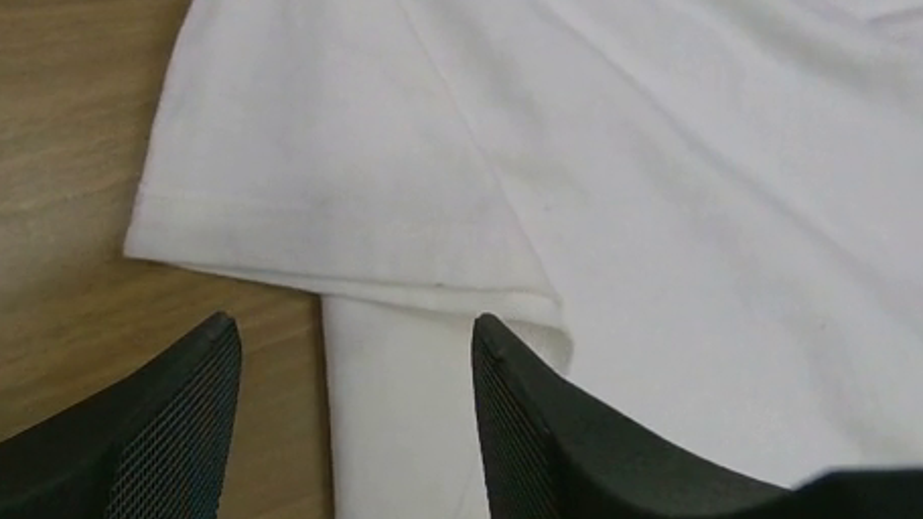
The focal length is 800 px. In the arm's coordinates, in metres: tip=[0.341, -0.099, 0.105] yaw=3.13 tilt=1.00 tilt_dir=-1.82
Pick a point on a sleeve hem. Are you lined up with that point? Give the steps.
Sleeve hem: at (319, 266)
Going straight down, the gripper lands at: (258, 317)
Offset right in the image ≈ 0.018 m
Offset up in the image ≈ 0.015 m
Image right, in the arm's axes = (cos(yaw), sin(yaw)) = (cos(3.13), sin(3.13)) = (-1.000, 0.012)
Image up, in the arm's axes = (-sin(yaw), cos(yaw)) = (-0.012, -1.000)
Move = offset right · image right + offset up · image up = 0.018 · (-1.000, 0.012) + 0.015 · (-0.012, -1.000) = (-0.018, -0.015) m
New position = tip + move = (0.341, -0.099) + (-0.018, -0.015) = (0.323, -0.114) m
Distance to move = √((-0.018)² + (-0.015)²) = 0.023 m
Lined up (within 0.02 m)? 0.023 ≥ 0.02, so no
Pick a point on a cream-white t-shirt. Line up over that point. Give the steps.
Cream-white t-shirt: at (704, 39)
Going straight down, the gripper lands at: (258, 317)
Offset right in the image ≈ 0.164 m
Offset up in the image ≈ 0.099 m
Image right, in the arm's axes = (cos(yaw), sin(yaw)) = (cos(3.13), sin(3.13)) = (-1.000, 0.012)
Image up, in the arm's axes = (-sin(yaw), cos(yaw)) = (-0.012, -1.000)
Move = offset right · image right + offset up · image up = 0.164 · (-1.000, 0.012) + 0.099 · (-0.012, -1.000) = (-0.165, -0.097) m
New position = tip + move = (0.341, -0.099) + (-0.165, -0.097) = (0.176, -0.196) m
Distance to move = √((-0.165)² + (-0.097)²) = 0.191 m
Lined up to begin with (within 0.02 m)? 0.191 ≥ 0.02, so no
